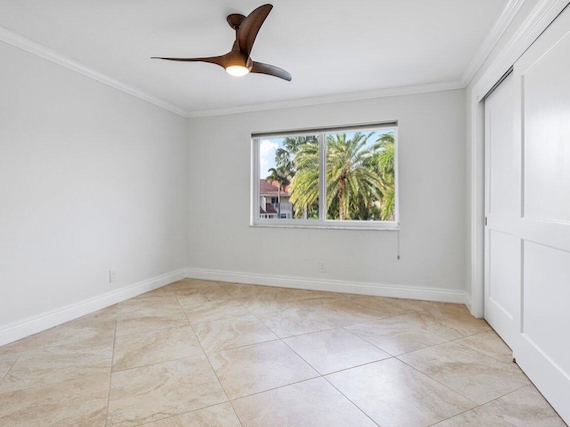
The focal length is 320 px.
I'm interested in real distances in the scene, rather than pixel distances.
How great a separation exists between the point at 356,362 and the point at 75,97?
10.5 ft

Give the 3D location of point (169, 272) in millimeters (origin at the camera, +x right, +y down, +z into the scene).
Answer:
(-1507, 761, 4166)

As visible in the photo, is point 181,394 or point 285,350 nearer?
point 181,394

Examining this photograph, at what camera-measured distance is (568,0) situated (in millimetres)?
1519

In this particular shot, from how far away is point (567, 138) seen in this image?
1.57 meters

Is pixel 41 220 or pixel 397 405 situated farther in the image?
pixel 41 220

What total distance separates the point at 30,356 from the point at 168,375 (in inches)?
41.2

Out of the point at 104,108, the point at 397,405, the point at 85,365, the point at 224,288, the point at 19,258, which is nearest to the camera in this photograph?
the point at 397,405

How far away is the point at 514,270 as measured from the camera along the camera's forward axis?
2.23 m

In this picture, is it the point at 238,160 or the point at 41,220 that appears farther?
the point at 238,160

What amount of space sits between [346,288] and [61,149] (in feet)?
10.4

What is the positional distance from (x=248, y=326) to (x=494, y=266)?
6.82ft

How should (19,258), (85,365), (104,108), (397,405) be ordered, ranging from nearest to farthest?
(397,405), (85,365), (19,258), (104,108)

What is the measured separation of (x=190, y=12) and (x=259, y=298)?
2.71 m

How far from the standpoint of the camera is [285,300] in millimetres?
3506

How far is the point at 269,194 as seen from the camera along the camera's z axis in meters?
4.28

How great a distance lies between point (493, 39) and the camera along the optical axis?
2435 mm

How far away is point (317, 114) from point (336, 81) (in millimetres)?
582

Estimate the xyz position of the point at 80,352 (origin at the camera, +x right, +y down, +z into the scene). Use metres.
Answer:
(-1.43, 0.97, 2.23)

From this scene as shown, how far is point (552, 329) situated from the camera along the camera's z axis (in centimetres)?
172

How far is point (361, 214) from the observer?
390 cm

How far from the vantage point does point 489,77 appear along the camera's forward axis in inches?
102

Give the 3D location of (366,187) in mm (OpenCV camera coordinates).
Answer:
(965, -304, 3861)
